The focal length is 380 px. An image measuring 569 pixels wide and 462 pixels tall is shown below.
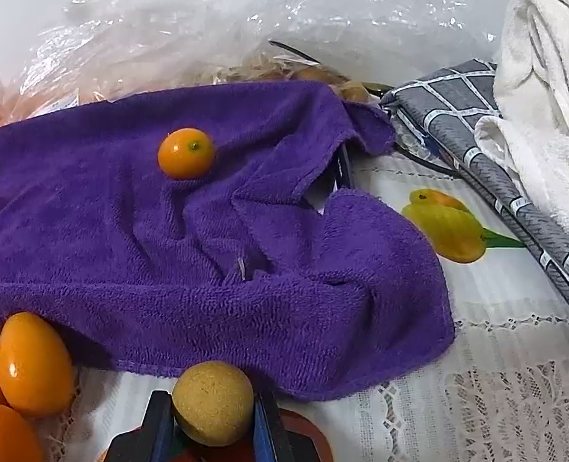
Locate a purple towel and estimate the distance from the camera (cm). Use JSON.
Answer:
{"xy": [143, 256], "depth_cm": 17.0}

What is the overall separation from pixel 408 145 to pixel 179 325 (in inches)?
8.74

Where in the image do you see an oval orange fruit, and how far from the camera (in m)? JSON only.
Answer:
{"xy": [35, 364], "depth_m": 0.105}

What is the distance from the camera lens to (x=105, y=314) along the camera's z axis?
0.388 feet

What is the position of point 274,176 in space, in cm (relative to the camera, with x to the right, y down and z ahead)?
(-0.5, -3.0, 20.4)

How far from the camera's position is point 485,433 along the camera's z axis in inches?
4.35

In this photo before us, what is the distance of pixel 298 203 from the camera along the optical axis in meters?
0.195

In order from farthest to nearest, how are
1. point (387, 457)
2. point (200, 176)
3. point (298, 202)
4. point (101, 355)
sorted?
point (200, 176), point (298, 202), point (101, 355), point (387, 457)

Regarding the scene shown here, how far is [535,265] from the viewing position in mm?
177

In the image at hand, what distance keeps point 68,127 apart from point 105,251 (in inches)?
6.71

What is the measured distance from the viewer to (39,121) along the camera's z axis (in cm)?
27.8

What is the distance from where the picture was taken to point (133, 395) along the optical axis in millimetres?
124

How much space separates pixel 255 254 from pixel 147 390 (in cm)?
7.4

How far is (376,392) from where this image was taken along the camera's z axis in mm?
126

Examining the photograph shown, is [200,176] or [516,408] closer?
[516,408]

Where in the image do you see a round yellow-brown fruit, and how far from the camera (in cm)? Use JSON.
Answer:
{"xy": [214, 401], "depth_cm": 10.0}

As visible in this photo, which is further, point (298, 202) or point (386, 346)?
point (298, 202)

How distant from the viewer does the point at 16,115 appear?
290mm

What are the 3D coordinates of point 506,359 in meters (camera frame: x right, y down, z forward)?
(0.096, 0.047, 0.134)

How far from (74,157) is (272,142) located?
0.516 ft
